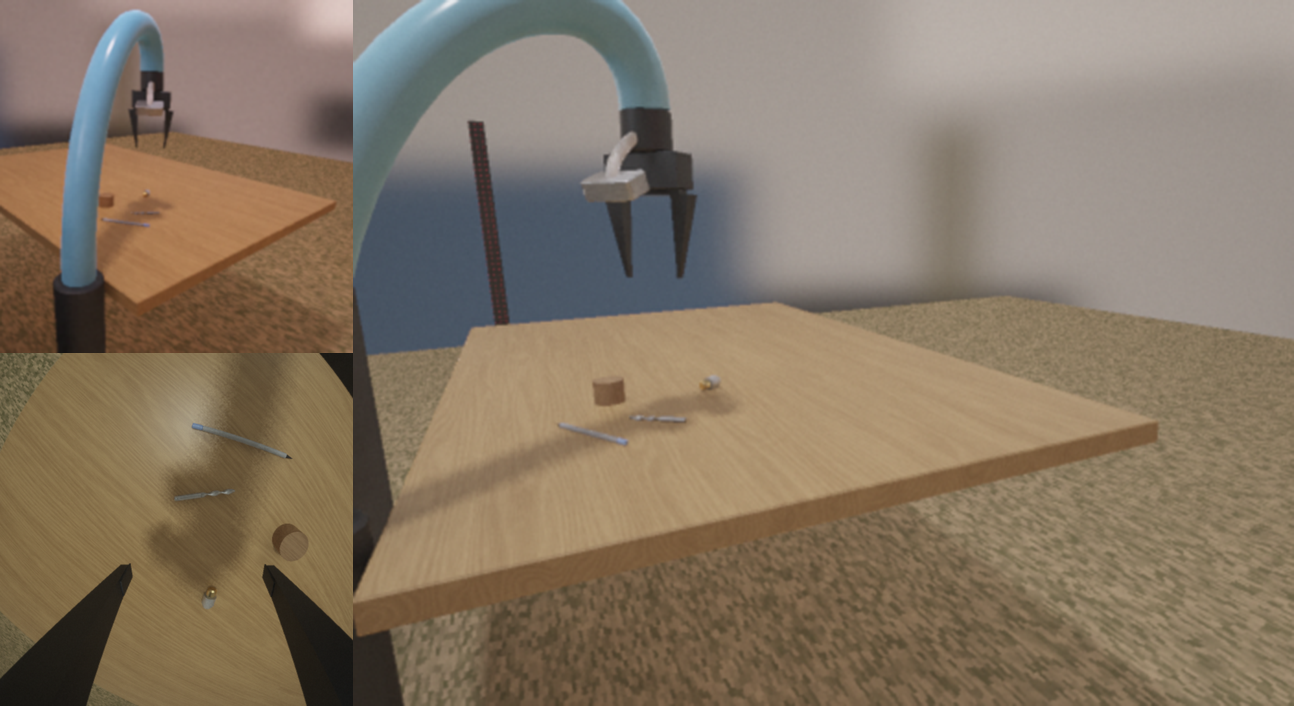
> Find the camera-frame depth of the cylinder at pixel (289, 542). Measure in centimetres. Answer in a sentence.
The depth is 26.4 centimeters.
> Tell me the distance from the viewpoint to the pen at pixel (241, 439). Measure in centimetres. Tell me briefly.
25.1 centimeters, roughly.
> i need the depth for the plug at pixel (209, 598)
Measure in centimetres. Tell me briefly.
32.4 centimeters.
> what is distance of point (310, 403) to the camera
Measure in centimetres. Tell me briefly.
Maybe 22.7 centimeters.
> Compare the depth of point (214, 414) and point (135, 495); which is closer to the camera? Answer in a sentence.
The nearer one is point (214, 414).
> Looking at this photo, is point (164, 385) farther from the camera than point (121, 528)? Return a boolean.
False
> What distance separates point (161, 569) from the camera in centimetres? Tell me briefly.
Roughly 33.1 centimeters from the viewpoint.
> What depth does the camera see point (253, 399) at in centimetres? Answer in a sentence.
It's about 23.7 centimeters away.
